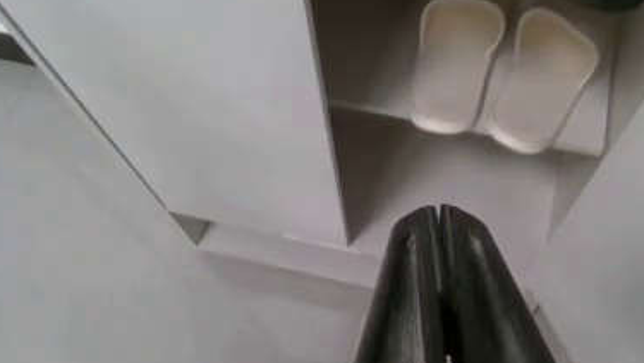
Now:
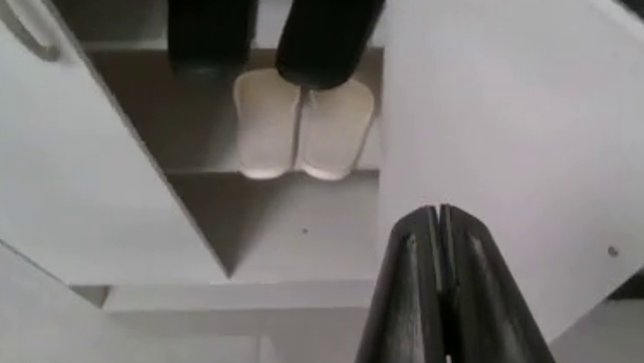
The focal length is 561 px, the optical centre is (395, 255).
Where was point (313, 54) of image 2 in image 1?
out of view
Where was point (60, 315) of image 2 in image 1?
[155, 242]
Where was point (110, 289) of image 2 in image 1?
[212, 226]
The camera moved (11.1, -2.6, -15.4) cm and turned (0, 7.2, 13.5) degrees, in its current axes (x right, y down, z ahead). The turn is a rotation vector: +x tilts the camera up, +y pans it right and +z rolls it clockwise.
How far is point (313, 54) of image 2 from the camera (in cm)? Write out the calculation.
Same point in image 1: out of view, so can't triangulate
Depth by eye ≈ 53.1 cm
